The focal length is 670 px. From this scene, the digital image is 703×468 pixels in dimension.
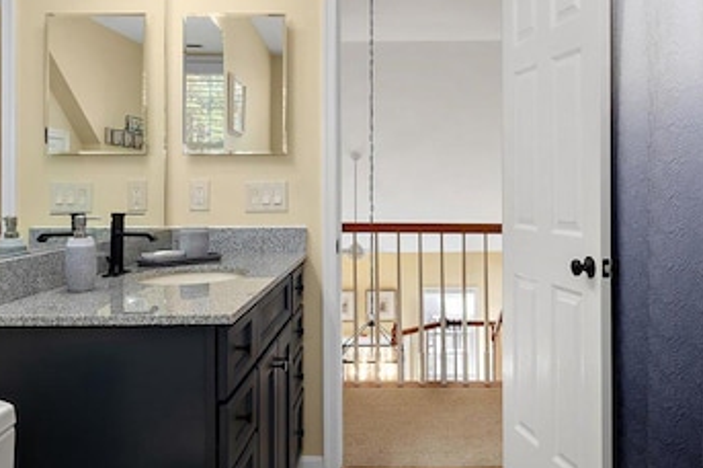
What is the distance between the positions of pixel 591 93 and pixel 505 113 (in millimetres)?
577

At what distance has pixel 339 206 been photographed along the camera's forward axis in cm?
290

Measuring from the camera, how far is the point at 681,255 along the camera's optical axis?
5.70 feet

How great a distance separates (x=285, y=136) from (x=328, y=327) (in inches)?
32.0

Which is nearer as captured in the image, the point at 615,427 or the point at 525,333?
the point at 615,427

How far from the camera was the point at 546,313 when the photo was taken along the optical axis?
93.2 inches

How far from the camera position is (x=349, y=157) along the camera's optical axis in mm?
7269

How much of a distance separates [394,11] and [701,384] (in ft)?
15.0

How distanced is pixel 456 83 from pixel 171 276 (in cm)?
528

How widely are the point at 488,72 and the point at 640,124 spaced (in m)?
5.30

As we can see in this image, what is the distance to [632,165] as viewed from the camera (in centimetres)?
197

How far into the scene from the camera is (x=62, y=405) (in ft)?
5.06

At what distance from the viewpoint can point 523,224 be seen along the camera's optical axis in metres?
2.50

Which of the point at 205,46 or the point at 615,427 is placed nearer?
the point at 615,427

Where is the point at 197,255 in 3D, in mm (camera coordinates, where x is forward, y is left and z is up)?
(2541, 561, -76)

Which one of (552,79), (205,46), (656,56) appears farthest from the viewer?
(205,46)

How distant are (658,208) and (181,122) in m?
1.90

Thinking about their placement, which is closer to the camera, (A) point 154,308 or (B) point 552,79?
(A) point 154,308

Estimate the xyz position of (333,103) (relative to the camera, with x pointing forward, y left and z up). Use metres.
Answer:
(2.78, 0.07, 0.54)

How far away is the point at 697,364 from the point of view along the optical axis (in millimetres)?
1688

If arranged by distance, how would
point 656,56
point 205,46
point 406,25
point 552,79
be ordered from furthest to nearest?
point 406,25 → point 205,46 → point 552,79 → point 656,56

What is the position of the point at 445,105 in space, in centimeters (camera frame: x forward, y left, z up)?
(707, -102, 137)

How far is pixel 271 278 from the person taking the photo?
2.10m
